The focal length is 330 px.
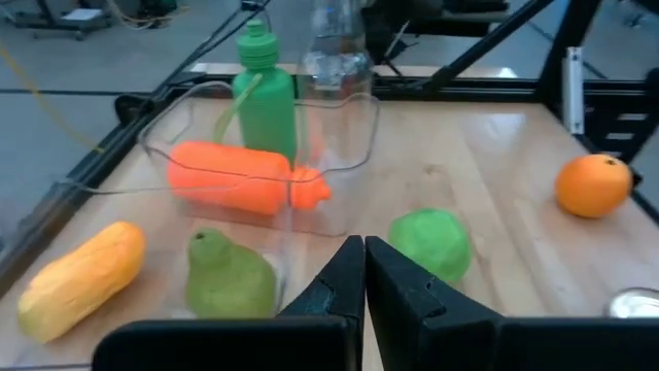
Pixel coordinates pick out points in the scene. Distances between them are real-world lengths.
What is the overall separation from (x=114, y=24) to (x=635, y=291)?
15.910 ft

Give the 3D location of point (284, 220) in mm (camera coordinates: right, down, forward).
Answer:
(-57, 37, 398)

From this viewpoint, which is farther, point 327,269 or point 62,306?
point 62,306

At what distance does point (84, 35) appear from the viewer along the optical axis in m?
3.520

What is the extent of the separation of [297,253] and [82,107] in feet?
8.905

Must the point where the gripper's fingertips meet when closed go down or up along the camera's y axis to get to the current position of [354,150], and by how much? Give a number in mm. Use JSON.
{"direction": "up", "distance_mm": 63}

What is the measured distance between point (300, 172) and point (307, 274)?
0.373ft

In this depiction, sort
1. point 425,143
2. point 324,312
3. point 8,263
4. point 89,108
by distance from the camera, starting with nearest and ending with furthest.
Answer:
point 324,312, point 8,263, point 425,143, point 89,108

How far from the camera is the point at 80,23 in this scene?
3455 millimetres

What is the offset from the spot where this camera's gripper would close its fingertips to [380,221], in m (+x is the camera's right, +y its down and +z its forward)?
(0.049, 0.020, 0.300)

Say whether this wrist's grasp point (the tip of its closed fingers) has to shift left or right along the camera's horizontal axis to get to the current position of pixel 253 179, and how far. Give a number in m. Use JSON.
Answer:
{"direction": "left", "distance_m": 0.095}

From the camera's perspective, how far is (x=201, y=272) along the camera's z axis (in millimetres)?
276

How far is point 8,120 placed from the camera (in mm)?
2300

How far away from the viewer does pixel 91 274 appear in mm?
291

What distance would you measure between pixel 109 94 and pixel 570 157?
9.354 ft

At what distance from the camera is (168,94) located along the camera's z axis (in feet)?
2.076

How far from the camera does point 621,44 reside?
3056 mm

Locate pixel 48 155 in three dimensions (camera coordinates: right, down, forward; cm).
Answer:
(-172.6, -20.7, 200.7)

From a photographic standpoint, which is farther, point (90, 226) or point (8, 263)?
point (90, 226)

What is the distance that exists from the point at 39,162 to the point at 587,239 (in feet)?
8.458

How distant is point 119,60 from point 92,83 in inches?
19.42

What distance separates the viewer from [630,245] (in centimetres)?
37.7

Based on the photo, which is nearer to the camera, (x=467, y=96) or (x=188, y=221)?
(x=188, y=221)

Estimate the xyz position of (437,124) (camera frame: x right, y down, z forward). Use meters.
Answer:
(0.183, -0.113, 0.580)

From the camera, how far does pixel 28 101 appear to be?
2.500 m

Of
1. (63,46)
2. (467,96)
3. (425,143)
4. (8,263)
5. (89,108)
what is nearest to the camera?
(8,263)

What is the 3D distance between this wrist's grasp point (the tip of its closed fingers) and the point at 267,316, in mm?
222
